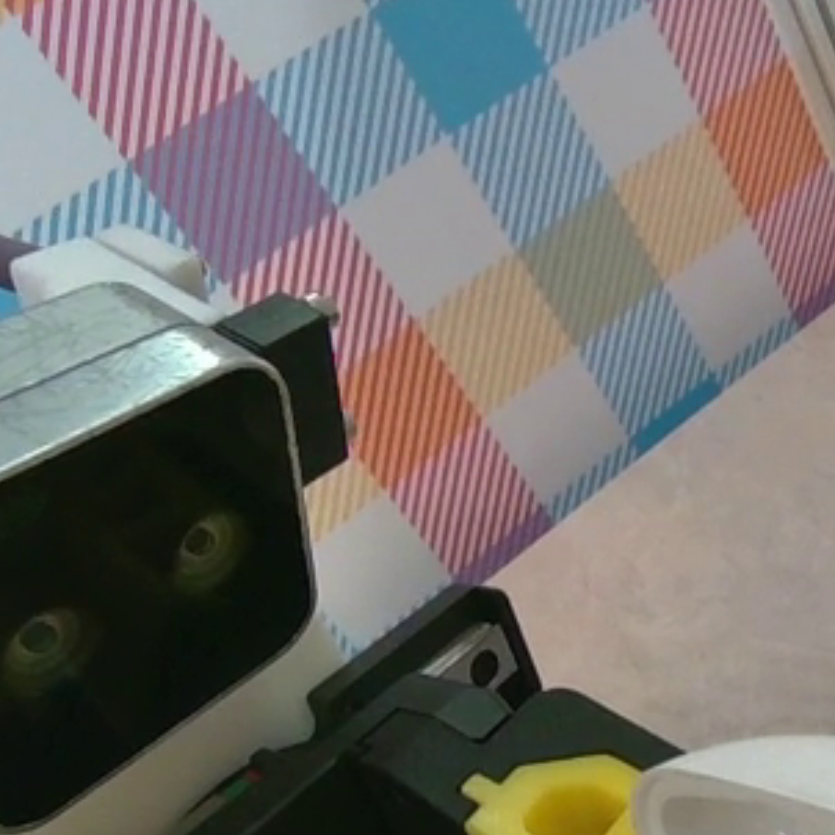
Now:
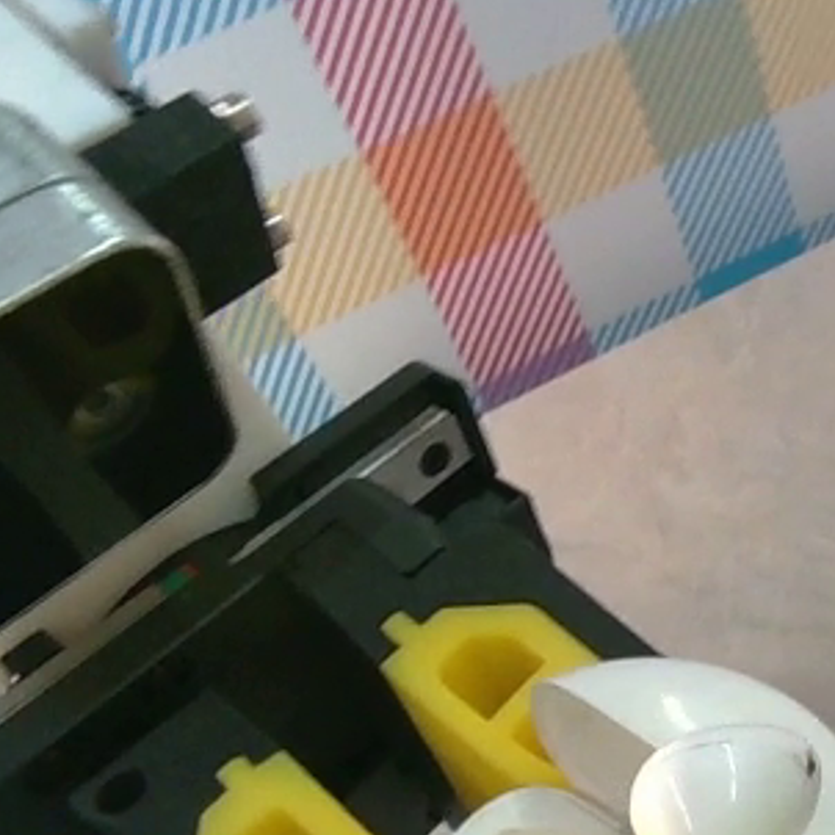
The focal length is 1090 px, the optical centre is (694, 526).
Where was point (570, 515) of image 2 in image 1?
[555, 670]
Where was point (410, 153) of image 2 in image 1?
[353, 386]
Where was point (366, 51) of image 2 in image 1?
hidden
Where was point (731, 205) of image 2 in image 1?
[646, 367]
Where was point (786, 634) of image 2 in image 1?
[760, 733]
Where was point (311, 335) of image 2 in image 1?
hidden
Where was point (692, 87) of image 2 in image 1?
[588, 275]
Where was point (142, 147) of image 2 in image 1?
moved
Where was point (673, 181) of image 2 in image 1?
[590, 357]
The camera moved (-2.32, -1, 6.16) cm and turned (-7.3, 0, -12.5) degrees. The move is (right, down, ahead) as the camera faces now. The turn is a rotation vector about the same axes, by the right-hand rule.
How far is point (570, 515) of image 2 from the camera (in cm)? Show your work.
In image 1: (555, 670)
Lens distortion: small
With the camera's turn undone = (555, 670) rotated by (7.3, 0, 12.5) degrees = (543, 498)
Disparity in x = 543 - 570 = -27 px
Pixels from centre = 543 - 694 = -151 px
Depth = (focal length * move right - pixels from centre * move ahead) / disparity = (1090 * (-2.32) - (-151) * 6.16) / (-27) = (-2528.8 - (-930.16)) / (-27) = -1598.64 / (-27) = 59.2 cm
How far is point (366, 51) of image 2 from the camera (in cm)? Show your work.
In image 1: hidden, so can't triangulate
Estimated depth ~ 62.1 cm
